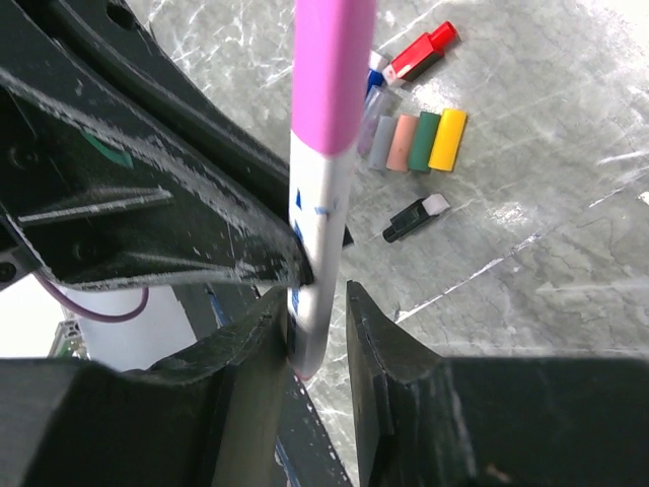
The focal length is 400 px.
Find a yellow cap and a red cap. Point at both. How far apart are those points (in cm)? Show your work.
Yellow cap: pixel (453, 119), depth: about 20.0 cm
Red cap: pixel (444, 35), depth: about 19.6 cm
Offset in the image plane: about 4.1 cm
Depth offset = 20.0 - 19.6 = 0.4 cm
Distance = sqrt(offset in the image plane^2 + depth offset^2) = sqrt(4.1^2 + 0.4^2) = 4.1 cm
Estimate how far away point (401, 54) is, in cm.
20.9
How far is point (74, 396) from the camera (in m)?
0.033
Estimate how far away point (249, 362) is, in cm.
8.0
